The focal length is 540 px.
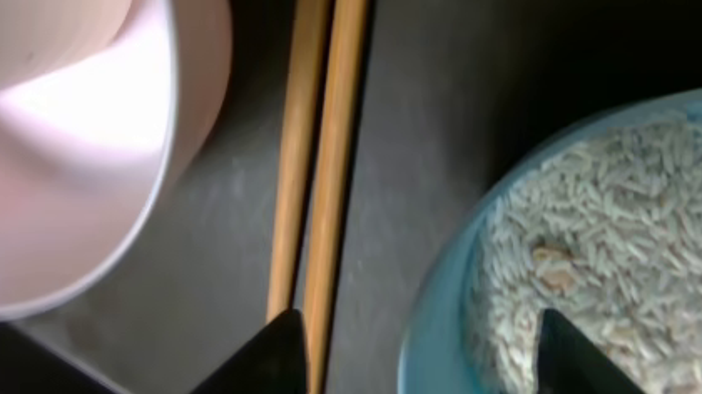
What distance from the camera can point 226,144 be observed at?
0.152 m

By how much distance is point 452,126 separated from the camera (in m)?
0.135

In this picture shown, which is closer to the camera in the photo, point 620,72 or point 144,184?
point 620,72

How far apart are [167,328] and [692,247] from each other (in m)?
0.151

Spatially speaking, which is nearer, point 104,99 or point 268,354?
point 268,354

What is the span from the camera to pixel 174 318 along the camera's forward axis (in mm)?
177

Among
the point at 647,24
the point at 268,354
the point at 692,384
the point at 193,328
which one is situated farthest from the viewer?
the point at 193,328

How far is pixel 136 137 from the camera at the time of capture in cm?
15.6

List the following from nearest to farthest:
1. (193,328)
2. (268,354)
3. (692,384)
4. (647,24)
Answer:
(268,354), (647,24), (692,384), (193,328)

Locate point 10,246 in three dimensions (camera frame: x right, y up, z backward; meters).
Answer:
(-0.083, -0.012, -0.144)

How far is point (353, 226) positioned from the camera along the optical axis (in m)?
0.152

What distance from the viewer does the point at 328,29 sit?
13.3cm

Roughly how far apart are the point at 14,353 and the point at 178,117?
0.137 m

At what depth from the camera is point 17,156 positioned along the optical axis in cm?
16.4

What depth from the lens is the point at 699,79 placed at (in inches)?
4.58

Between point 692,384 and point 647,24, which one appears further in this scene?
point 692,384

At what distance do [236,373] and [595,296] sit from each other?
9.9 cm

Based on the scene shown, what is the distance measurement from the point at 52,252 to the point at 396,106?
0.090 meters

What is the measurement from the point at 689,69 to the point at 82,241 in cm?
15.0

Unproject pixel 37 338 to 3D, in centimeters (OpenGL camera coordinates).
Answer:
(-10.2, -4.6, -19.3)

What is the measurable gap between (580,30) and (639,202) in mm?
44

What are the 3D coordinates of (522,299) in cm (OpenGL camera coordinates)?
(4.6, -2.7, -14.2)

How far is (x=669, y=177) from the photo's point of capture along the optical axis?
4.67 inches
